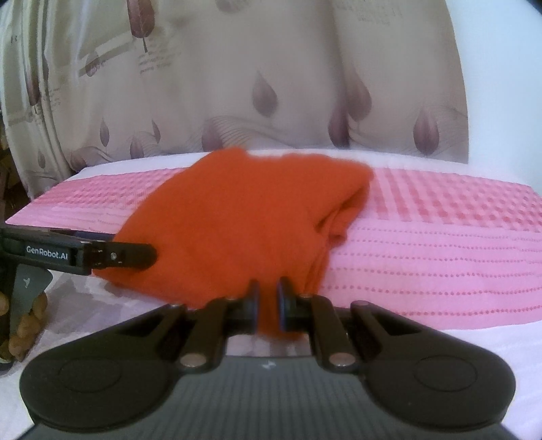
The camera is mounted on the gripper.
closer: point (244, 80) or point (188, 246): Point (188, 246).
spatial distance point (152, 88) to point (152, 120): 80 millimetres.
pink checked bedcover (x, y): (440, 244)
